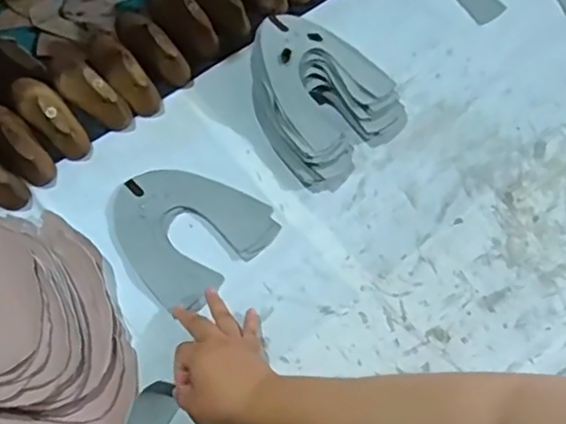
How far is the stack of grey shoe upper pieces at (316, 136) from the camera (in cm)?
74.7
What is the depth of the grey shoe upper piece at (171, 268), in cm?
71.6
